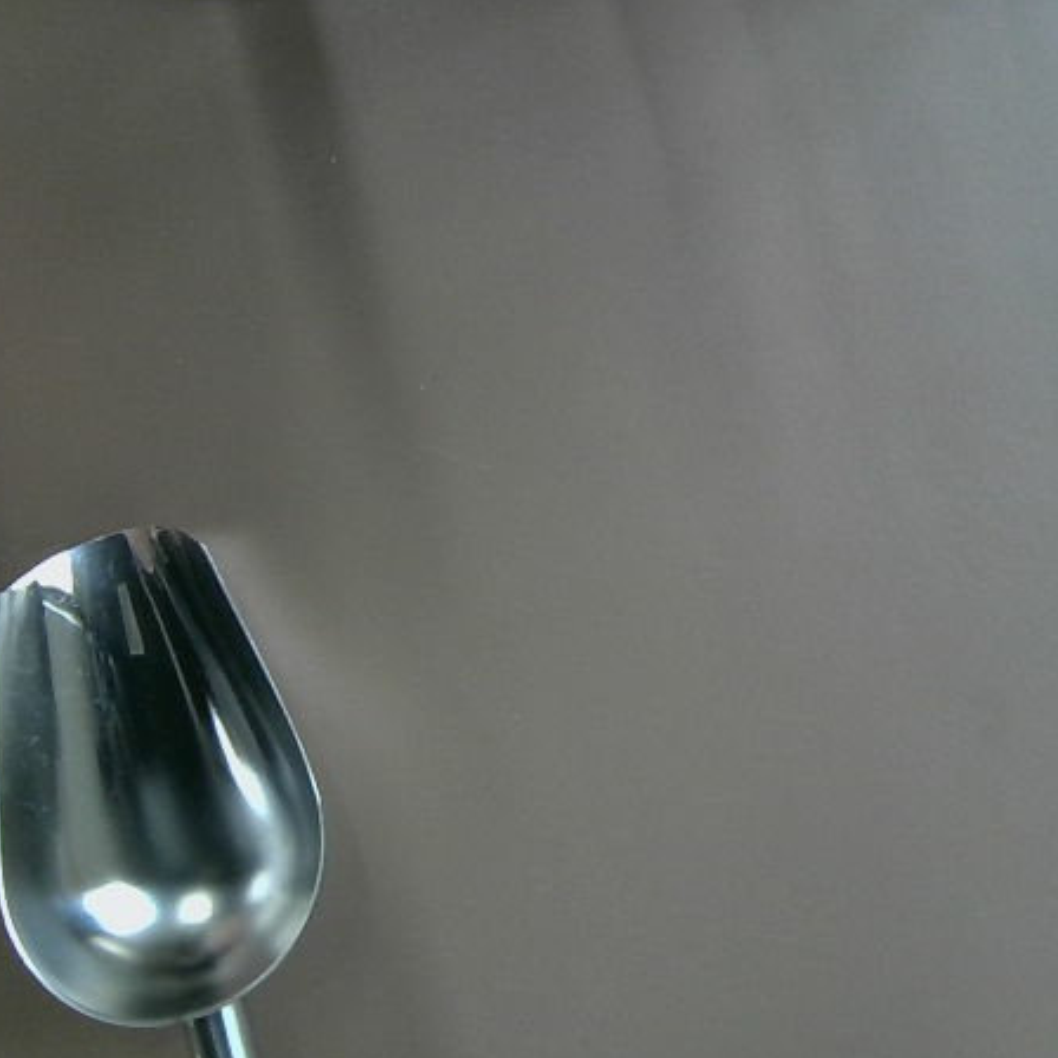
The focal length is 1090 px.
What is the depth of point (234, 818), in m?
0.332
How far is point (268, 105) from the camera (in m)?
0.360
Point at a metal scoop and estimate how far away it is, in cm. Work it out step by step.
Location: (159, 830)
Edge pixels: (151, 529), (160, 1023)
Size in pixels = √((160 - 151)² + (1023 - 529)²) = 494 px
Actual size ≈ 14.8 cm
Distance from the camera = focal length · actual size / size in pixels = 1090 · 14.8 / 494 = 32.7 cm
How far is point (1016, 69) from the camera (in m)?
0.370
